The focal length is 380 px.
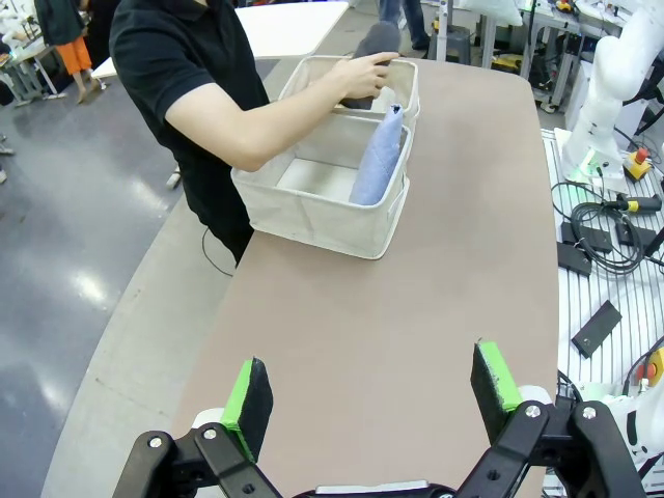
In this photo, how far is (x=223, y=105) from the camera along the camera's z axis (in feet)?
1.817

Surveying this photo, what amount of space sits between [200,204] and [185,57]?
1.270 feet

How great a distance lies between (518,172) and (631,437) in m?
0.594

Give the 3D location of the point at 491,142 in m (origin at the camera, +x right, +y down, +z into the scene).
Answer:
(0.385, -0.264, 0.818)

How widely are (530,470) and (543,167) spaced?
0.647m

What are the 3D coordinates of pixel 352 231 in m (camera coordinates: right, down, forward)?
(0.037, -0.036, 0.631)

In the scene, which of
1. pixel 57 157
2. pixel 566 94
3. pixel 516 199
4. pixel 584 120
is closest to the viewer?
pixel 516 199

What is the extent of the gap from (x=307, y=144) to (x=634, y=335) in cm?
88.1

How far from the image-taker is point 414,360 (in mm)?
567

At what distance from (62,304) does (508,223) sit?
2.224 metres

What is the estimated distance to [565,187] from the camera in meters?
0.911

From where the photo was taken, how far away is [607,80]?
669mm

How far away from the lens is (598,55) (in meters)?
0.681

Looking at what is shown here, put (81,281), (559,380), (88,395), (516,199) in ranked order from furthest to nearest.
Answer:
(81,281) → (88,395) → (516,199) → (559,380)

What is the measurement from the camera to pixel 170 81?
53.7 centimetres

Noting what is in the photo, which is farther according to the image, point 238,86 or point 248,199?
point 238,86

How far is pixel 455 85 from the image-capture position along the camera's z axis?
961 millimetres

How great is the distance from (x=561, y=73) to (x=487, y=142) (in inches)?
72.66

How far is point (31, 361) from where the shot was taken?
5.201 ft

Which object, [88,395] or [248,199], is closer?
[248,199]

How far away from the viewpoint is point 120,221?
208.4 cm

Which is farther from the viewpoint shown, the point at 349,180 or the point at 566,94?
the point at 566,94

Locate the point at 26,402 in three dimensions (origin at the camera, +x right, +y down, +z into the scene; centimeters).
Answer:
(-165.8, 81.4, 144.9)
